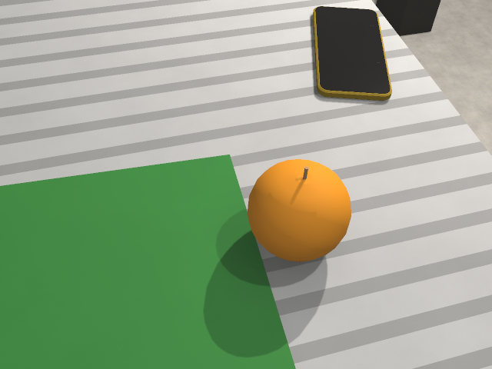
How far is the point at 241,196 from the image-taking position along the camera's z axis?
49.5 cm

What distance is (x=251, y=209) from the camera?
0.430 meters

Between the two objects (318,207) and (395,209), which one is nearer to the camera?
(318,207)

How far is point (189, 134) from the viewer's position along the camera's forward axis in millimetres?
542

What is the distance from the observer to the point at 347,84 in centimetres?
58.6

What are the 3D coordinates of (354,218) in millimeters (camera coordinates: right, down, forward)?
(86, 27, 487)

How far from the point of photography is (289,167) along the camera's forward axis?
1.398ft

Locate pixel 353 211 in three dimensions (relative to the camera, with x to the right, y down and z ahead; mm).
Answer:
(86, 21, 493)

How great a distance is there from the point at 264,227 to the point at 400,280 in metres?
0.114

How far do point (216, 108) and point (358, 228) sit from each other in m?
0.179

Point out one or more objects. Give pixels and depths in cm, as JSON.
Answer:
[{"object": "phone", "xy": [350, 54], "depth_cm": 61.9}]

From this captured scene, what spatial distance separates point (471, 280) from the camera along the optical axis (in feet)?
1.489

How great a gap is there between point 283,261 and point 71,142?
214 millimetres

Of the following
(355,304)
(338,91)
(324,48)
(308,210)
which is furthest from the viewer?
(324,48)

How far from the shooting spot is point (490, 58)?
1723mm

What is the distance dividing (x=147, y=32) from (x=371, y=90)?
241 millimetres

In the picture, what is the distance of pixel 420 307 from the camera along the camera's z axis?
43.6 cm

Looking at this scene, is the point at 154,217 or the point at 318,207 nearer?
the point at 318,207
